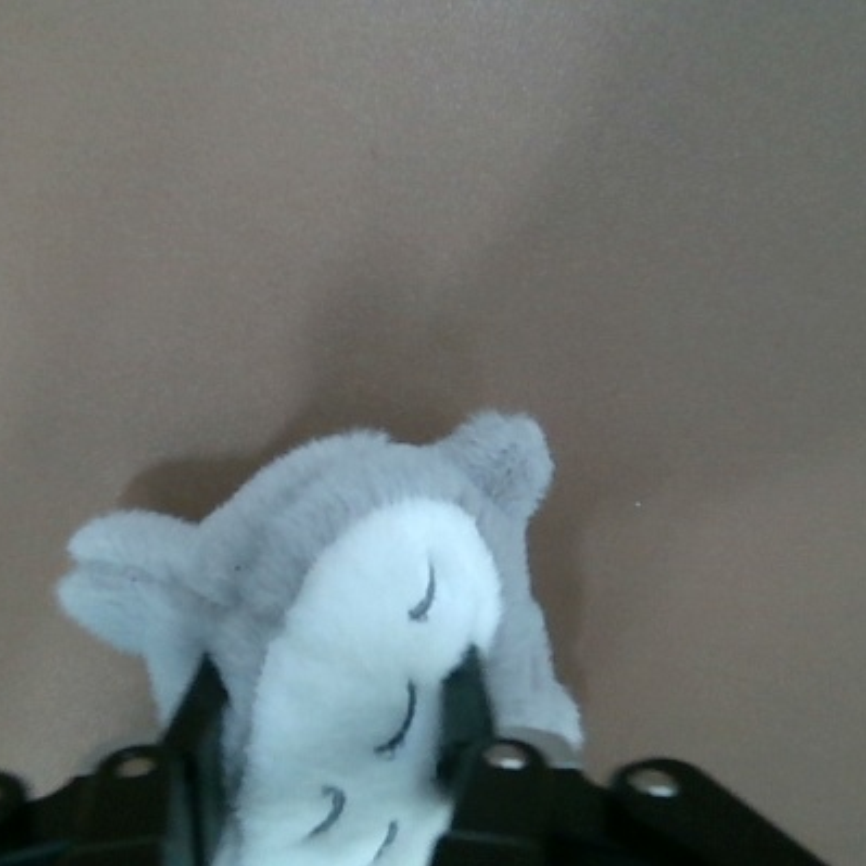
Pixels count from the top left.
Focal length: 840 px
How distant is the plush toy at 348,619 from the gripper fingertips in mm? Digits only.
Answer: 36
